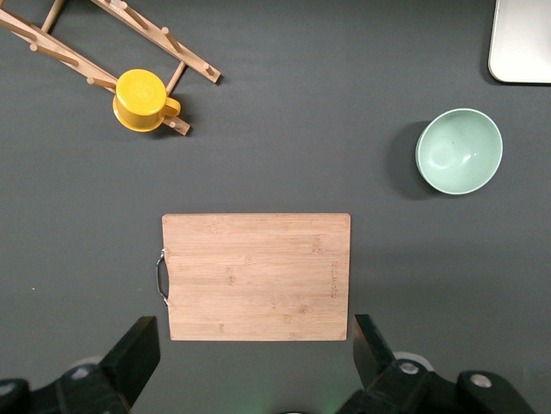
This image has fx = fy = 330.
**After going 20 centimeters forward, am I still short of the wooden cutting board at (258, 272)? Write 1 for yes and 0 for no.**
1

